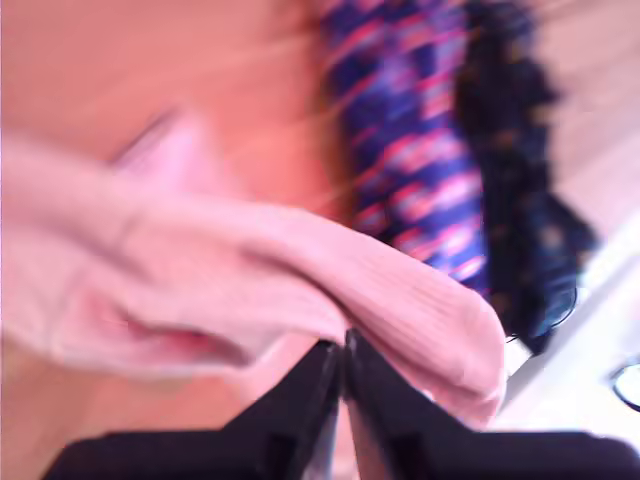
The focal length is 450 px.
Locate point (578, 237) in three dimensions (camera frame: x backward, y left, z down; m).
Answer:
(-0.338, -0.187, -0.006)

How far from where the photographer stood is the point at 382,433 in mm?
79

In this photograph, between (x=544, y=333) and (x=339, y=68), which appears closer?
(x=339, y=68)

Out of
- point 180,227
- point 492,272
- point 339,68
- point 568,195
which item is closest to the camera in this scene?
point 180,227

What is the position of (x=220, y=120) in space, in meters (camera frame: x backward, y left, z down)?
(-0.248, 0.058, -0.068)

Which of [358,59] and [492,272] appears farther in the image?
[492,272]

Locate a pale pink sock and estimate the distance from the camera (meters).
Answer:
(301, 270), 0.157 meters

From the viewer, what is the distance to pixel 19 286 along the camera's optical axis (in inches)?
7.51

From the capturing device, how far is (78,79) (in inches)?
8.38

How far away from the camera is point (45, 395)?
8.00 inches

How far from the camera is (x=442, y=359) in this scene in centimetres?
13.4

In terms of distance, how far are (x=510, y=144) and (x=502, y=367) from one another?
0.232 meters

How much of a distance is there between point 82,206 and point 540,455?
202 mm

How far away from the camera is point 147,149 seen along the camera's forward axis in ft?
0.745

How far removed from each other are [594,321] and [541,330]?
11.0 centimetres

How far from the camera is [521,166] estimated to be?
12.95 inches

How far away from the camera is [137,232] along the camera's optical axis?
202mm

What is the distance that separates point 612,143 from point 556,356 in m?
0.221
